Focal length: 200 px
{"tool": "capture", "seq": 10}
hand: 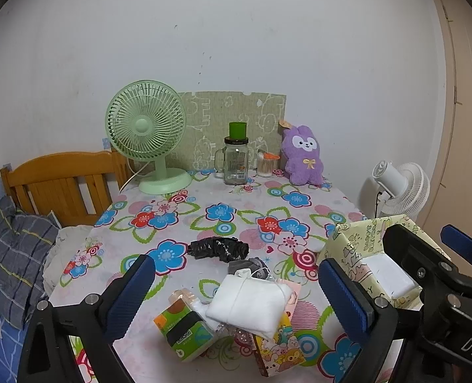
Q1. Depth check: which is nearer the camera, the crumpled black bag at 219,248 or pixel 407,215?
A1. The crumpled black bag at 219,248

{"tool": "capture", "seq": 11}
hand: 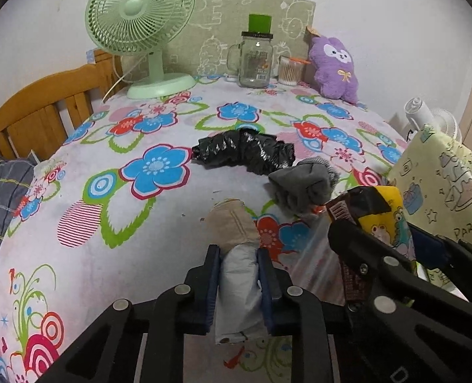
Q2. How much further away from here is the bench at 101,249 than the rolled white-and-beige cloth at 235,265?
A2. Approximately 3.5 cm

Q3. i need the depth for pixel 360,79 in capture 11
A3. Approximately 53.4 cm

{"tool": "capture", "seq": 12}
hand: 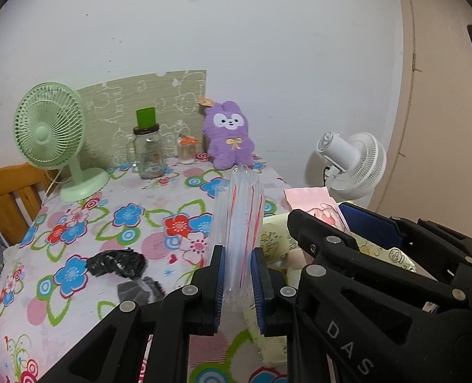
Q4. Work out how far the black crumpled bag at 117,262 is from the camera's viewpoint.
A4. Approximately 24.6 cm

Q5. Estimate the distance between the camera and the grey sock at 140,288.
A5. Approximately 20.8 cm

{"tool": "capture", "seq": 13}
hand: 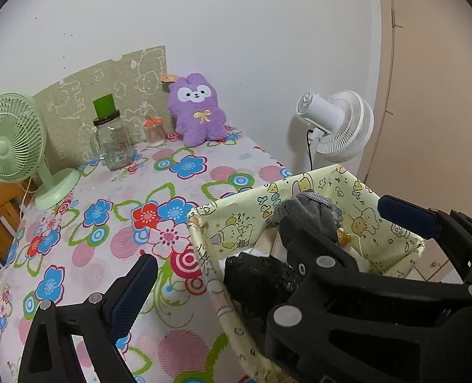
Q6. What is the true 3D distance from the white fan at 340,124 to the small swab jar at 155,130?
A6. Approximately 59.3 cm

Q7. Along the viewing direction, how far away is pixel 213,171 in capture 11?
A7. Approximately 21.0 cm

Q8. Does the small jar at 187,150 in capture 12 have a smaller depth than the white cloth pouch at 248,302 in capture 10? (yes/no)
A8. No

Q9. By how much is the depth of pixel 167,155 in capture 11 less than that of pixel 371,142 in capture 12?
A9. 39.2 cm

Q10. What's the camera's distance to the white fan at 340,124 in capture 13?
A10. Approximately 61.4 cm

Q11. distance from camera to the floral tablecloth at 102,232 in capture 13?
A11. Approximately 29.3 cm

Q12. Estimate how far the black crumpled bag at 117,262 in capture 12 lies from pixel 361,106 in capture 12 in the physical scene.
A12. Approximately 108.2 cm

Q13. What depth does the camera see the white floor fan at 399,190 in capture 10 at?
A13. Approximately 64.0 cm

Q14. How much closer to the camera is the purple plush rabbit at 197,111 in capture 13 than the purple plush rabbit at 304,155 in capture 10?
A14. 14.2 cm

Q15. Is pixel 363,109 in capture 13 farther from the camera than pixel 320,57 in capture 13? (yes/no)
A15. No

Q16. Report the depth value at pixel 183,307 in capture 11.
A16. Approximately 6.8 cm

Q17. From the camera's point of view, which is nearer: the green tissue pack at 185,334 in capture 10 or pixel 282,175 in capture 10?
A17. The green tissue pack at 185,334 in capture 10

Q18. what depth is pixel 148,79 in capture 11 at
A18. Approximately 42.9 cm

